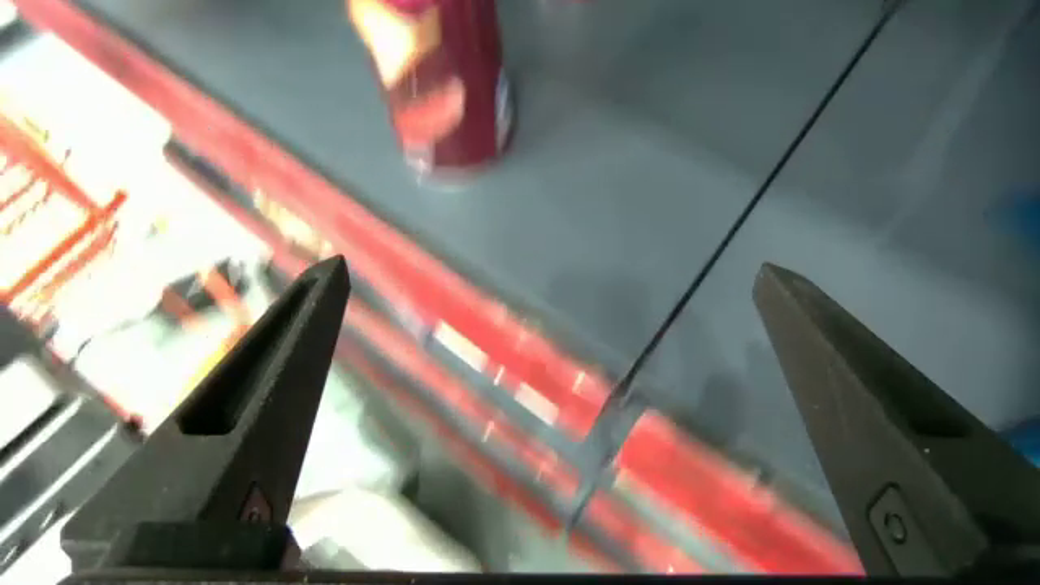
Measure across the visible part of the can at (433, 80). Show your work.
Actual size ≈ 5.8 cm
Edges: (381, 90), (503, 67)
Apparent size = √((503 - 381)² + (90 - 67)²) = 124 px
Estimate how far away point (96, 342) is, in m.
1.23
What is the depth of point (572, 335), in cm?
25.3
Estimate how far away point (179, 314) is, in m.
1.23
